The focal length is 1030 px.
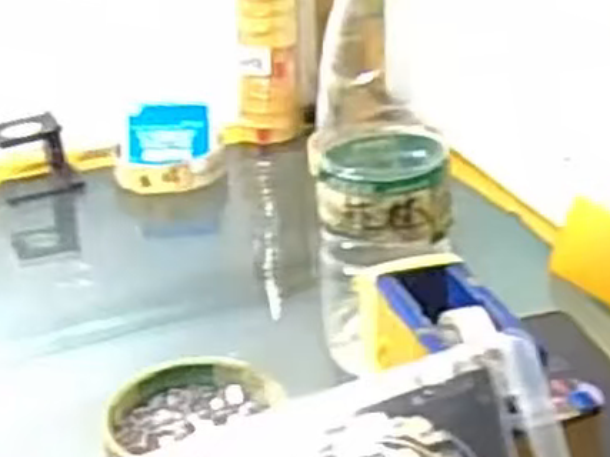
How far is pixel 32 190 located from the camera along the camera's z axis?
31.17 inches

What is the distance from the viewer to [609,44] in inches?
23.41

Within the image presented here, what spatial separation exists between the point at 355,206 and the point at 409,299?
0.223 feet

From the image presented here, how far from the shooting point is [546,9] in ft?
2.148

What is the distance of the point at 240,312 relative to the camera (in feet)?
3.012

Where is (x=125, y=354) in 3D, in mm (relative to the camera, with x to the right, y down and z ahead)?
(-158, 112, 920)

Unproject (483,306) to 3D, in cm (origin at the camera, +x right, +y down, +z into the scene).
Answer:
(7.5, 3.3, 42.5)

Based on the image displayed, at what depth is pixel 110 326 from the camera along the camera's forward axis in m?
0.911

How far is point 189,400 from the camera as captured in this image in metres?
0.499

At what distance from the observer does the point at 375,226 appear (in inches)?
18.94

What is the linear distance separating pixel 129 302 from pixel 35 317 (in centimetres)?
7.9

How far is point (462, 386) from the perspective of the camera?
300mm

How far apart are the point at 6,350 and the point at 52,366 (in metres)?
0.041

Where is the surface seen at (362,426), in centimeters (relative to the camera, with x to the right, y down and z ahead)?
(1.7, 5.9, 30.5)

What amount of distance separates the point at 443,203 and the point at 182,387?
0.513 feet

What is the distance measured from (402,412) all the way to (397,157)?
240 millimetres

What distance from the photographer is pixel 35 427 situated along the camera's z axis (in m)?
0.910
